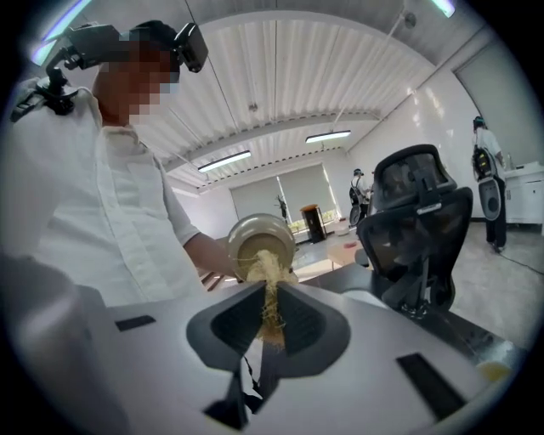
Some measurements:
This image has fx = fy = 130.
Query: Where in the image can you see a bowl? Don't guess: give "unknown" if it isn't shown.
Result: [255, 239]
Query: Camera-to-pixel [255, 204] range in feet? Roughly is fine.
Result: 13
